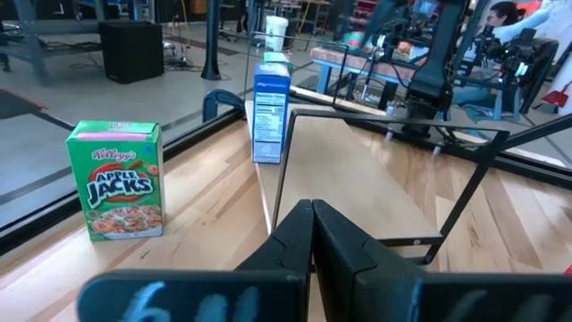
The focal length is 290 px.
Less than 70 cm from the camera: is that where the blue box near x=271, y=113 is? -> yes
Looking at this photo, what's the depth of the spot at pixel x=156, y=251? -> 30.6 cm
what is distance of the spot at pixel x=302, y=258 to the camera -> 6.3 cm
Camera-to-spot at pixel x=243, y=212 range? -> 38.2 cm
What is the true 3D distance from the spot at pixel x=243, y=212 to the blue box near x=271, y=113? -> 13.4 cm
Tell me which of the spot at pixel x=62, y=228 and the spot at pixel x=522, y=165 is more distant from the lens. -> the spot at pixel x=522, y=165
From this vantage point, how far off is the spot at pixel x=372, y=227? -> 32.4 cm
